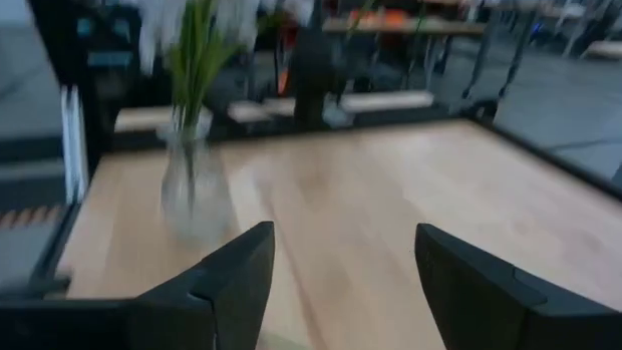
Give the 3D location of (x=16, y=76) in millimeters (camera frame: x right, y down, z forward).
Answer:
(-2979, -995, 3304)

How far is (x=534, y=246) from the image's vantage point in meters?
0.38

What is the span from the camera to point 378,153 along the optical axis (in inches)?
22.32

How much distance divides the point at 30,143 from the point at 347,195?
491 millimetres

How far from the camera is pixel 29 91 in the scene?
299.9 centimetres

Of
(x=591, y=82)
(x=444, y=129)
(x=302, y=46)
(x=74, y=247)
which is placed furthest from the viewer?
(x=591, y=82)

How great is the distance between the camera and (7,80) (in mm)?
3208

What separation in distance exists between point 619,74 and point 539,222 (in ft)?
20.07

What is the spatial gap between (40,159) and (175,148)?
31.7cm

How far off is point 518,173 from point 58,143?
73.6 cm

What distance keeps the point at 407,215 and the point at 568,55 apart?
6.29 m

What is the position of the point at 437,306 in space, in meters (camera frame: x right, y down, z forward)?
(0.035, 0.036, 0.088)

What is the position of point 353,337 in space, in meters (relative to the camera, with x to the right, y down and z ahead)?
(0.037, 0.140, 0.276)

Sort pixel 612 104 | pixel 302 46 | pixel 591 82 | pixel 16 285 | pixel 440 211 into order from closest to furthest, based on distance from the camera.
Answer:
1. pixel 16 285
2. pixel 440 211
3. pixel 302 46
4. pixel 612 104
5. pixel 591 82

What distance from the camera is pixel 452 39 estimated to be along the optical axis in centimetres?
386.4

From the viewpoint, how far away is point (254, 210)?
41.9cm

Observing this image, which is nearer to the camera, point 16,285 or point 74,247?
point 16,285

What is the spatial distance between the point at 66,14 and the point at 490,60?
4.37m

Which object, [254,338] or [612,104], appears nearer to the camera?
[254,338]

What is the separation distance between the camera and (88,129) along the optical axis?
483 millimetres

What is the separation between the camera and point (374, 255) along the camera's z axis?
36.0 centimetres

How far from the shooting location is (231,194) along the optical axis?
0.45m

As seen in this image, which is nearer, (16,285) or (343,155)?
(16,285)
